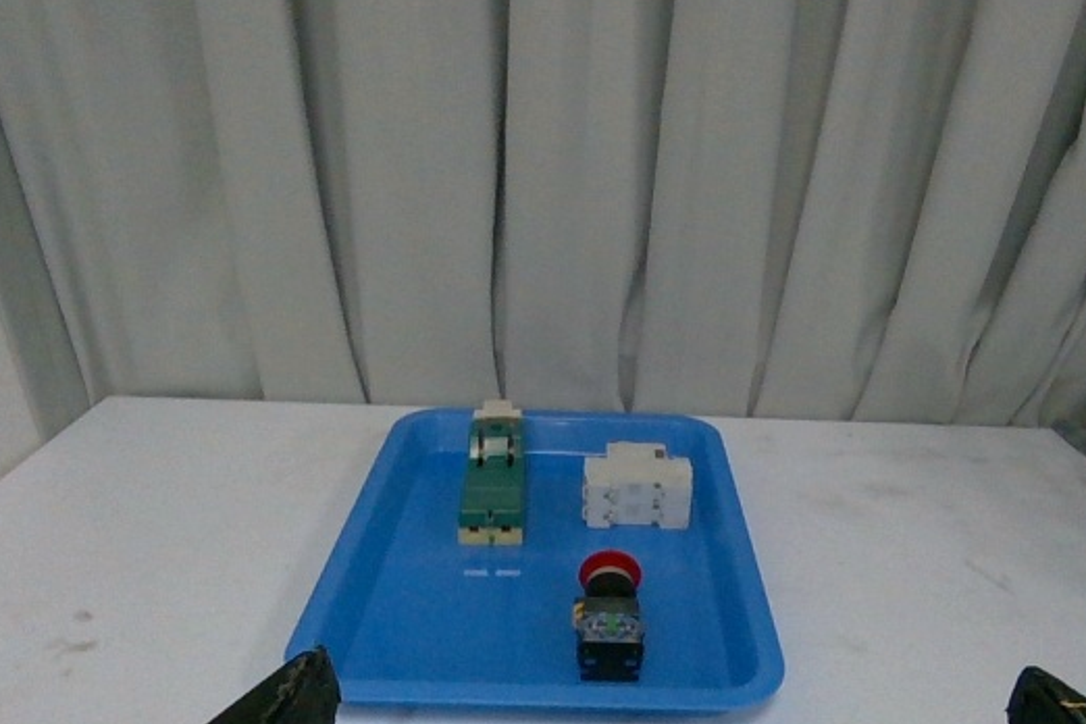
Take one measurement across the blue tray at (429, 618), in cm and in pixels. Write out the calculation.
True size ≈ 26.0 cm
Edge pixels: (332, 554), (756, 567)
Apparent size = √((756 - 332)² + (567 - 554)²) = 424 px
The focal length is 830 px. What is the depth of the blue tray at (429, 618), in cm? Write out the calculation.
Depth = focal length × true size / apparent size = 830 × 26.0 / 424 = 50.9 cm
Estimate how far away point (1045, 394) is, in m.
0.73
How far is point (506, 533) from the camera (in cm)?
56.7
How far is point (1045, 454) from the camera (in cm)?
71.6
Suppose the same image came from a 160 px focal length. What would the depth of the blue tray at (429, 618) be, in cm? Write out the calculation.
Depth = focal length × true size / apparent size = 160 × 26.0 / 424 = 9.8 cm
